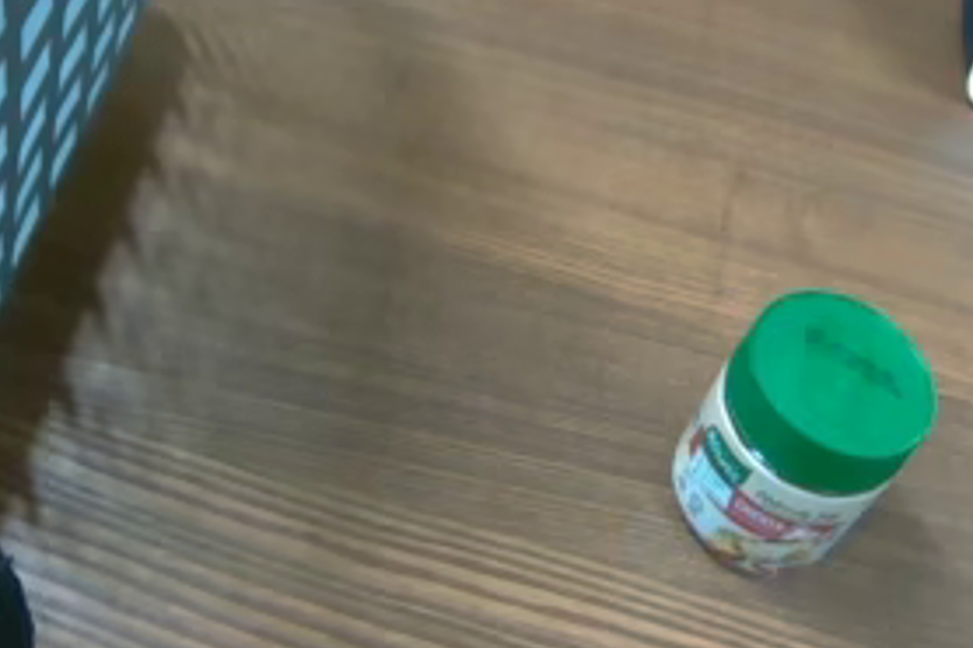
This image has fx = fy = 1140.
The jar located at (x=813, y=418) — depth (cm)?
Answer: 35.5 centimetres
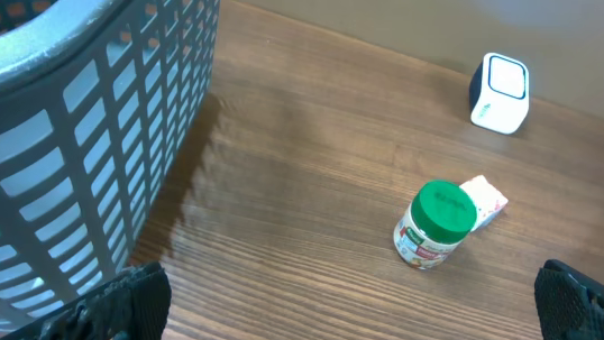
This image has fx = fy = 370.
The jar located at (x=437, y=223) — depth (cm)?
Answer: 36.0 centimetres
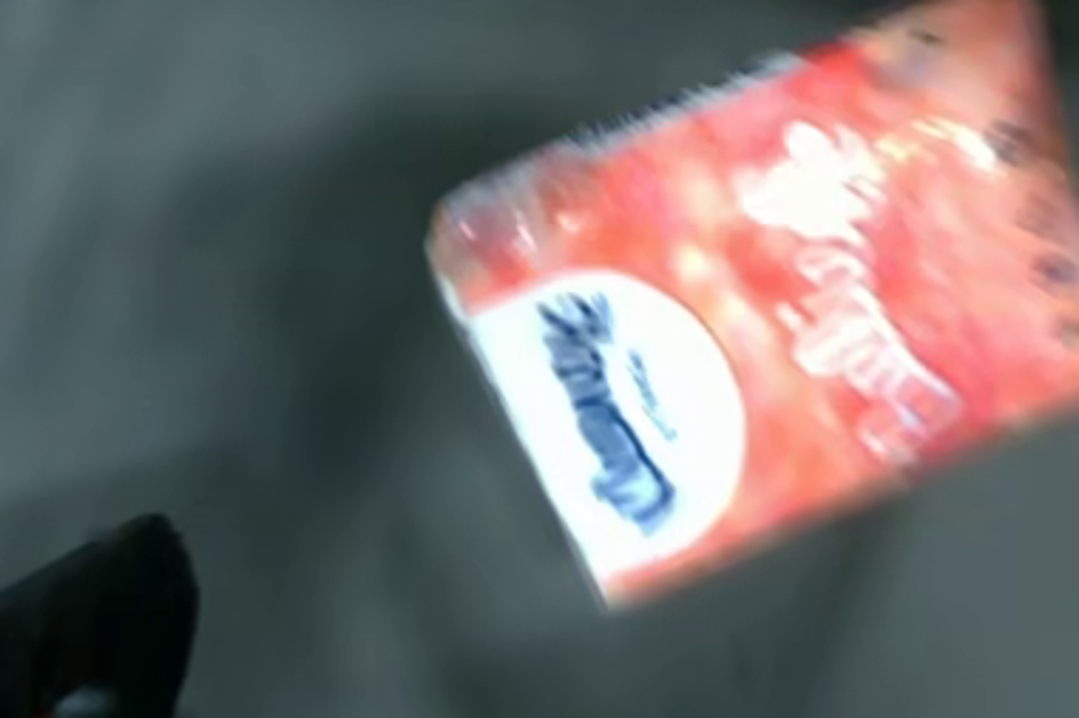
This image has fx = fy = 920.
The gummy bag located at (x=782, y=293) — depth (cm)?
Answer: 10.9 centimetres
